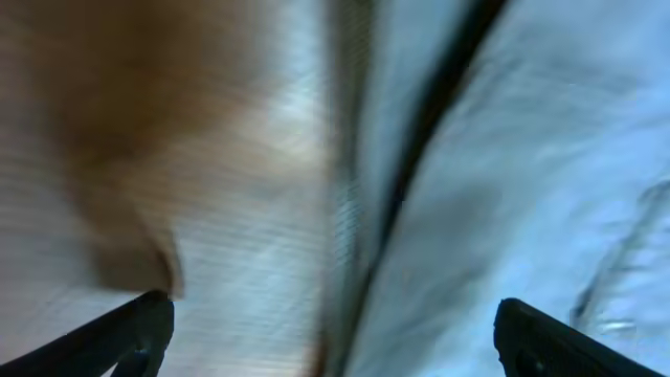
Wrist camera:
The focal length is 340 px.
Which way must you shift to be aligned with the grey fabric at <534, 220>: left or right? Right
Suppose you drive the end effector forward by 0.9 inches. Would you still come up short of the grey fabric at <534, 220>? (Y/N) Y
